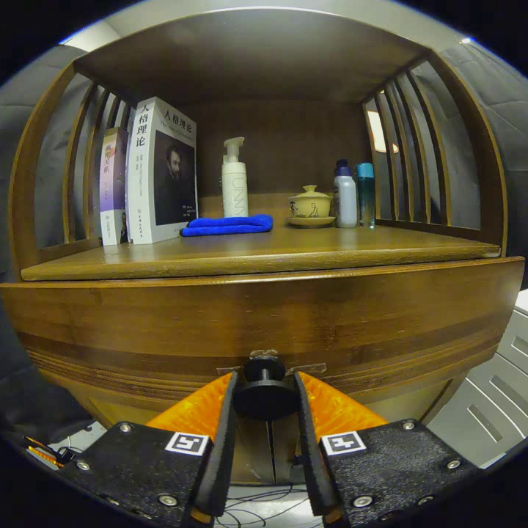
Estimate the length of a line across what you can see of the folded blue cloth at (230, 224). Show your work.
Physical size ≈ 13.9 cm
Opposite edges: (184, 228), (272, 222)
Apparent size = √((272 - 184)² + (228 - 222)²) = 88 px
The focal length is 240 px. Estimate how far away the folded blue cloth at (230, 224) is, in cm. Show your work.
Depth = focal length × physical size / apparent size = 240 × 13.9 / 88 = 37.9 cm
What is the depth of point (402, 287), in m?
0.14
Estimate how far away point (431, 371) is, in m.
0.17
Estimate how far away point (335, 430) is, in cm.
7.3
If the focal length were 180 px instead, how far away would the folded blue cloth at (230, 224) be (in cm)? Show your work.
Depth = focal length × physical size / apparent size = 180 × 13.9 / 88 = 28.4 cm
